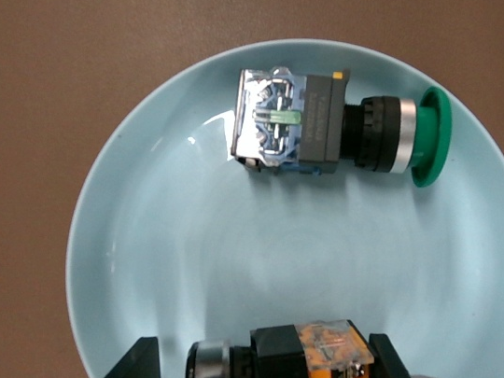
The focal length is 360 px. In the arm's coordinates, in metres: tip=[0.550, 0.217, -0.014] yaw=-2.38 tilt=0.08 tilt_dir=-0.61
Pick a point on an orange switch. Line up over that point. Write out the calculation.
Orange switch: at (310, 371)
Going straight down, the gripper lands at: (265, 343)
Gap right in the image: about 0.020 m
Gap up in the image: about 0.008 m, after correcting for the viewing angle (in raw pixels, the point is below the landing spot)
Image right, in the arm's axes = (cos(yaw), sin(yaw)) = (cos(-2.38), sin(-2.38)) = (-0.724, -0.690)
Image up, in the arm's axes = (-sin(yaw), cos(yaw)) = (0.690, -0.724)
Move = gap right * image right + gap up * image up = 0.020 * (-0.724, -0.690) + 0.008 * (0.690, -0.724) = (-0.009, -0.020) m
Target = tip + move = (0.550, 0.217) + (-0.009, -0.020) = (0.541, 0.197) m
Distance to move = sqrt((-0.009)^2 + (-0.020)^2) = 0.022 m
Lined up before the move (within 0.02 m)? 0.022 >= 0.02, so no
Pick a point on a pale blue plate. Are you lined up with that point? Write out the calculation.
Pale blue plate: at (127, 222)
Going straight down, the gripper lands at: (265, 343)
Gap right in the image: about -0.058 m
Gap up in the image: about 0.057 m
Image right, in the arm's axes = (cos(yaw), sin(yaw)) = (cos(-2.38), sin(-2.38)) = (-0.724, -0.690)
Image up, in the arm's axes = (-sin(yaw), cos(yaw)) = (0.690, -0.724)
Move = gap right * image right + gap up * image up = -0.058 * (-0.724, -0.690) + 0.057 * (0.690, -0.724) = (0.081, -0.001) m
Target = tip + move = (0.550, 0.217) + (0.081, -0.001) = (0.631, 0.216) m
Distance to move = sqrt(0.081^2 + (-0.001)^2) = 0.081 m
Lined up (within 0.02 m)? 0.081 >= 0.02, so no
